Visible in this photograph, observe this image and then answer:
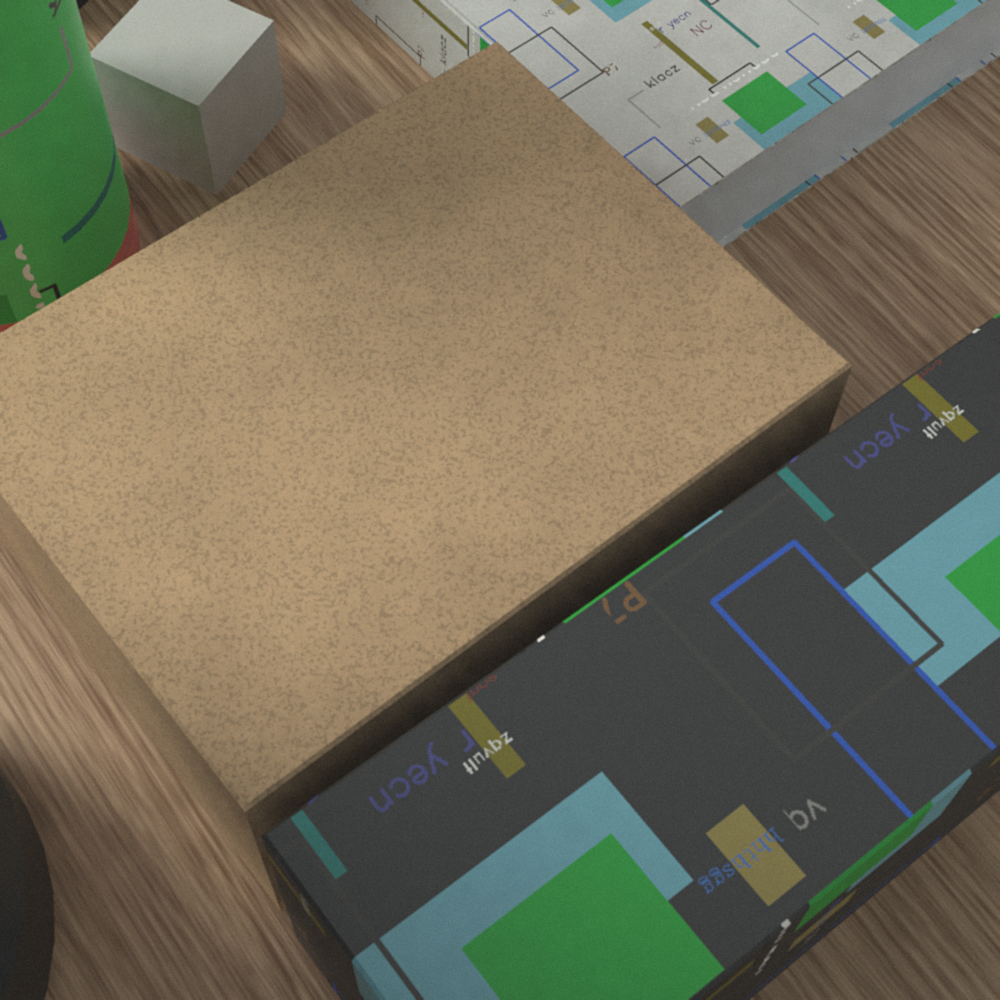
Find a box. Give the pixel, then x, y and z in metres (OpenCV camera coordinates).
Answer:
[385,431], at (-0.023, -0.014, 0.337)

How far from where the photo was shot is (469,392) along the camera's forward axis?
0.342 m

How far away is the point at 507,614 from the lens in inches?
12.48

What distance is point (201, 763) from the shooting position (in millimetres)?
311

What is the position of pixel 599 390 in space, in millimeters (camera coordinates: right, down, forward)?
(21, -23, 342)

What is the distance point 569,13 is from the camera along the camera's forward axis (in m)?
0.442

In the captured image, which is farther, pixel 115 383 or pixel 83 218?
pixel 83 218

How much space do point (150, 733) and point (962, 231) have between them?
253mm

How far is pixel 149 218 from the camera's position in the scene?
1.468 ft

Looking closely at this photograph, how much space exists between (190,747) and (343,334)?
0.093 metres

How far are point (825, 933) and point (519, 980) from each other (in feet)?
0.314

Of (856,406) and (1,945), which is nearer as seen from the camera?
(1,945)

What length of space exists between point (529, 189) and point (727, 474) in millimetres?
80

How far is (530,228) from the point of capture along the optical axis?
0.363 metres

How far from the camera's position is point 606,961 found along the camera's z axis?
28.1 cm

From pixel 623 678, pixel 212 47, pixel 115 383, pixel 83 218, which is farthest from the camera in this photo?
pixel 212 47

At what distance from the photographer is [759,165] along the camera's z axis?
1.408ft

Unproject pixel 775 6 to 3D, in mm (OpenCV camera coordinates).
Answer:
(74, -133, 444)
